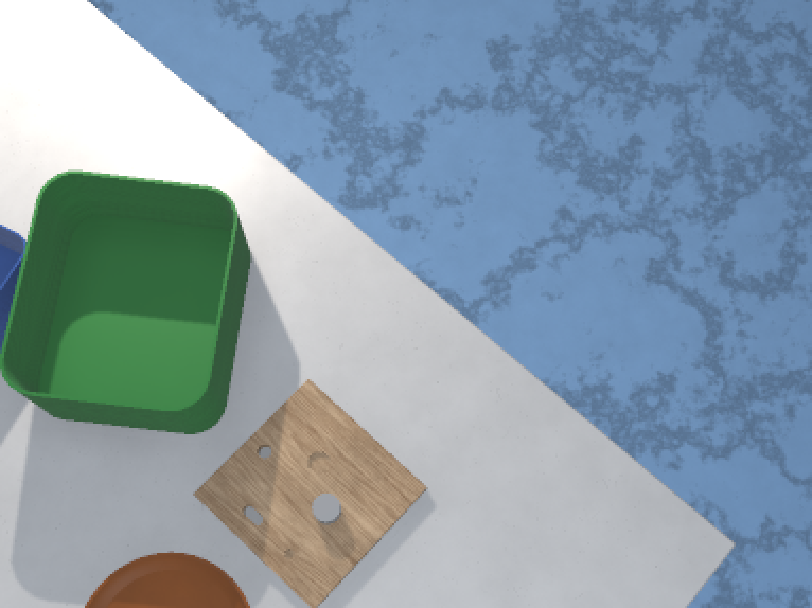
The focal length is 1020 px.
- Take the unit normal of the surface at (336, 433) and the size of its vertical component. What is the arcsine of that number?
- approx. 90°
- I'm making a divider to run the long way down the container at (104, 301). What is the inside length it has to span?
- approx. 23.5 centimeters
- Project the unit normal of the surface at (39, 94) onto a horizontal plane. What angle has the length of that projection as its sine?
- approx. 0°
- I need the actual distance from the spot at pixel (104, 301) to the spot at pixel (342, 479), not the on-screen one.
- approx. 33.5 centimeters
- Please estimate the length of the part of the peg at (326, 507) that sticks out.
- approx. 2.2 centimeters
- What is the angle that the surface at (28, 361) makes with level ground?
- approx. 90°
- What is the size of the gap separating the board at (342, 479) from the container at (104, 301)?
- approx. 4.0 centimeters
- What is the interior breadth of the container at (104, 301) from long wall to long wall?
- approx. 20.1 centimeters
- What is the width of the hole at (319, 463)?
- approx. 2.4 centimeters
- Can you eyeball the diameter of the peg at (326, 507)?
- approx. 2.9 centimeters
